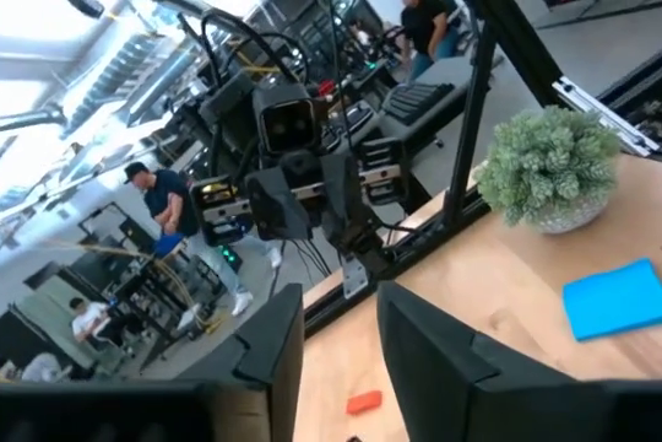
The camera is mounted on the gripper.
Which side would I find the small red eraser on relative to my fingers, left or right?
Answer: right
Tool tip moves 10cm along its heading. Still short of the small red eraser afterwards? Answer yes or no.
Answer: yes
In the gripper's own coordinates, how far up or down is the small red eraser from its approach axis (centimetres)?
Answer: down: 32.0cm
